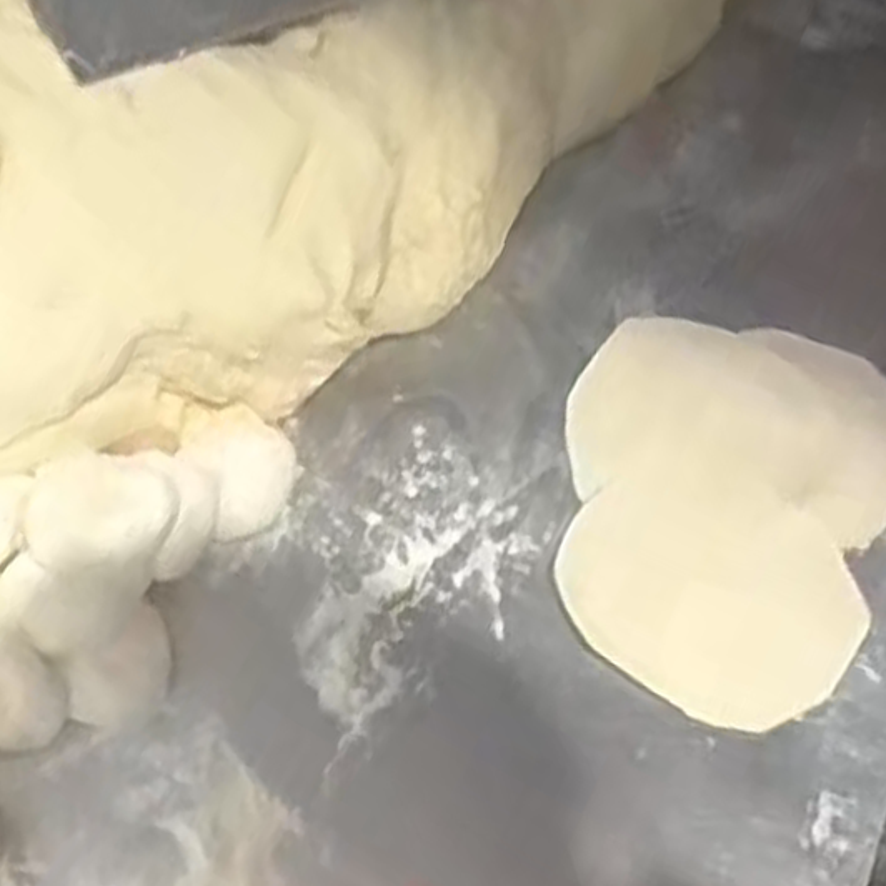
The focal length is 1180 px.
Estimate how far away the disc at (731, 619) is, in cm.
54.2
